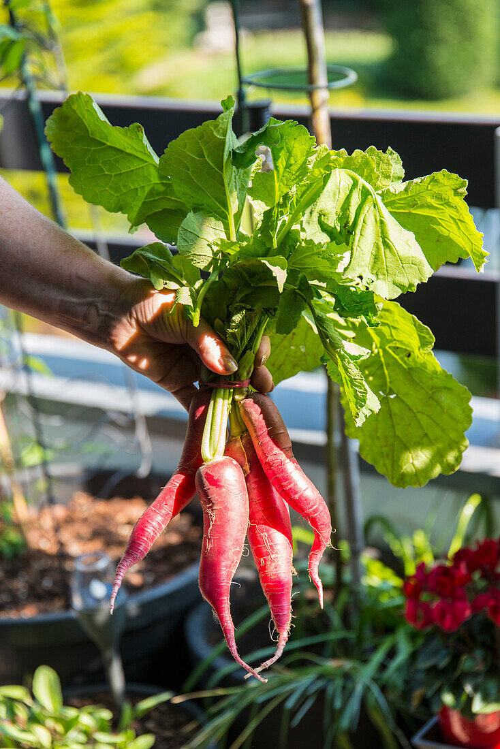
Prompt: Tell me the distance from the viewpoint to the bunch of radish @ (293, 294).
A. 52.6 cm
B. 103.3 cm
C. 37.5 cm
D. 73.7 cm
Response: D

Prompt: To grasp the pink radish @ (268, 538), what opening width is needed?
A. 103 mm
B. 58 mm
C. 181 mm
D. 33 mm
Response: D

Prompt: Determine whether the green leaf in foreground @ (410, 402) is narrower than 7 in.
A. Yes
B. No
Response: A

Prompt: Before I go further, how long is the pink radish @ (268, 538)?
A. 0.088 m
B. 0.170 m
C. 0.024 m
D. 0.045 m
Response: B

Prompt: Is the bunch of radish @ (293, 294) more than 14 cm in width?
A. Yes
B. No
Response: A

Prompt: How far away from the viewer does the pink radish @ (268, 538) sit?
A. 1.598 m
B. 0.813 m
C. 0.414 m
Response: B

